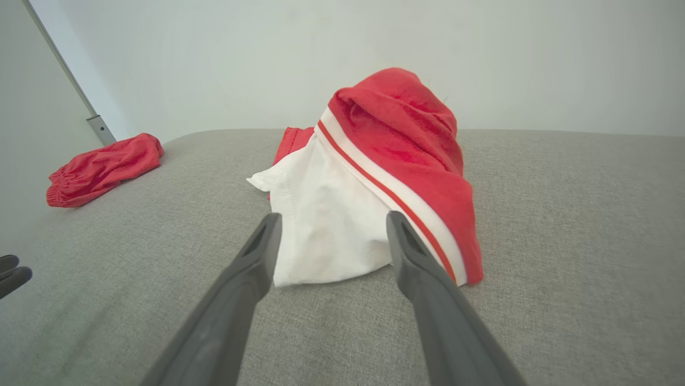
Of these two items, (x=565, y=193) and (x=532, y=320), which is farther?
(x=565, y=193)

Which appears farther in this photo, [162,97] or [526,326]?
[162,97]

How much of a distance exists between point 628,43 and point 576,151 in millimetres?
287

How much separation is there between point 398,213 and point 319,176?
8.7 centimetres

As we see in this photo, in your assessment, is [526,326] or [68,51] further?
[68,51]

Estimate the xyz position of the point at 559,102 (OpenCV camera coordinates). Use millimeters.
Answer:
(379, -195, 447)

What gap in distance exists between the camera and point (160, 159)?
1.484 feet

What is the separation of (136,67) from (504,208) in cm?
107.3

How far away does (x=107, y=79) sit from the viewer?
2.878 ft

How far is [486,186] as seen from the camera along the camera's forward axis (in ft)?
0.783

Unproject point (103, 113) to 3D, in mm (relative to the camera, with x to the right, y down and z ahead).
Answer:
(-868, -360, 911)

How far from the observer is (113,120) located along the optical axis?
0.943m

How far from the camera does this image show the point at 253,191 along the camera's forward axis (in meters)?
0.296

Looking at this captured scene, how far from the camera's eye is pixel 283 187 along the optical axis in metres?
0.197

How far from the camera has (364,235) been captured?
161 millimetres

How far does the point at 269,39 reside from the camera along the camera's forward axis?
590mm

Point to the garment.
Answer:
[374, 177]

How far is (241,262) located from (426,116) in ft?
0.498
